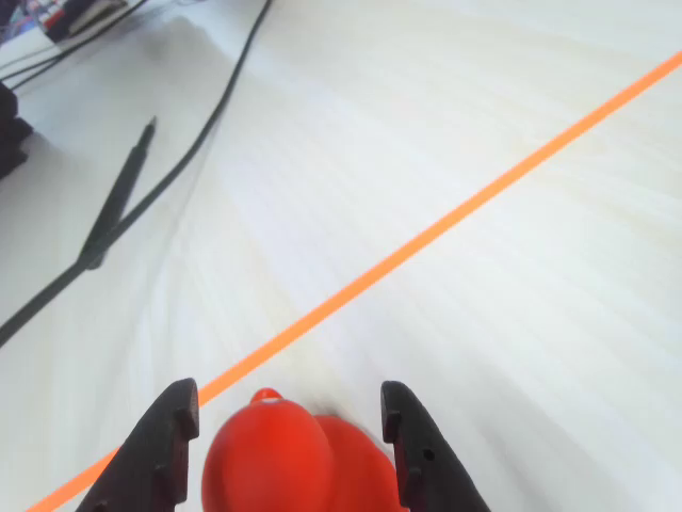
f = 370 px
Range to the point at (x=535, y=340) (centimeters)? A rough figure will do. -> The point at (x=535, y=340) appears at a camera distance of 13 cm.
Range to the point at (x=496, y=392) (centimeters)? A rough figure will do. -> The point at (x=496, y=392) appears at a camera distance of 13 cm.
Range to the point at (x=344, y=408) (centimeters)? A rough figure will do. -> The point at (x=344, y=408) appears at a camera distance of 14 cm.
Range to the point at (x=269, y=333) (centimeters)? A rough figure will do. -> The point at (x=269, y=333) appears at a camera distance of 18 cm.
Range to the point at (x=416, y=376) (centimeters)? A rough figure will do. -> The point at (x=416, y=376) appears at a camera distance of 14 cm.
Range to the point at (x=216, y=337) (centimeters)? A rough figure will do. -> The point at (x=216, y=337) appears at a camera distance of 19 cm.
